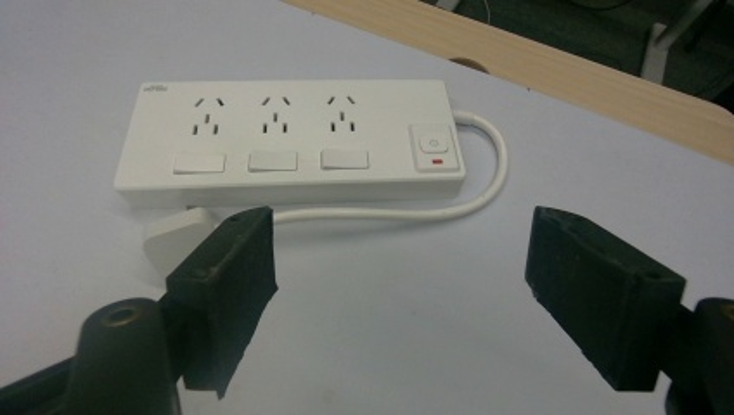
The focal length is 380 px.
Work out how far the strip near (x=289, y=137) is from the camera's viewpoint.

24.5 cm.

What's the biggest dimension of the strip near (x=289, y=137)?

21.3 cm.

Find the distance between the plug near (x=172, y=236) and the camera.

19.3 cm.

